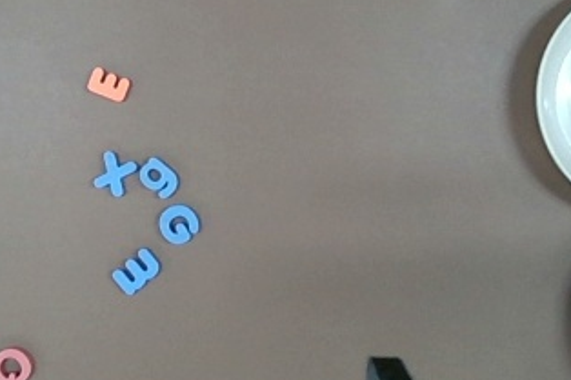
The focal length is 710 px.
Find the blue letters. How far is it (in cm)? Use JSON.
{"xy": [137, 271], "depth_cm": 59.0}
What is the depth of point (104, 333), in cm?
59.4
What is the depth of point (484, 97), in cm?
60.4
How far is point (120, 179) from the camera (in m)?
0.591
